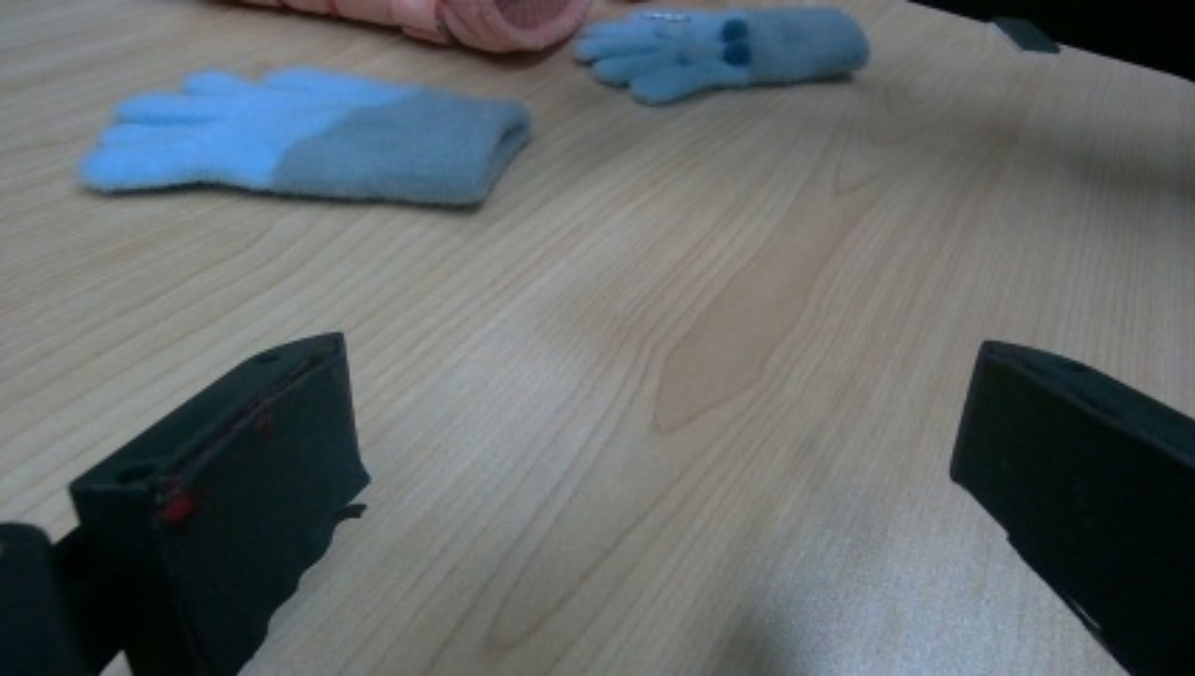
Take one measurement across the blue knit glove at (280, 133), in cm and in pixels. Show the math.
Actual span ~ 14.0 cm
Edge pixels: (107, 126), (527, 144)
Span in pixels = sqrt((527 - 107)**2 + (144 - 126)**2) = 420 px
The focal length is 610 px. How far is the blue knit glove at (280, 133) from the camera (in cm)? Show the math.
Depth = focal length * actual span / span in pixels = 610 * 14.0 / 420 = 20.3 cm
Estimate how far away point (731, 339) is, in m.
0.17
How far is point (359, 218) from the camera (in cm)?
19.0
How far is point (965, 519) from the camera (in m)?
0.14
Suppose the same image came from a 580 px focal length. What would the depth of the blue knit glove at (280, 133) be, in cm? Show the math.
Depth = focal length * actual span / span in pixels = 580 * 14.0 / 420 = 19.3 cm
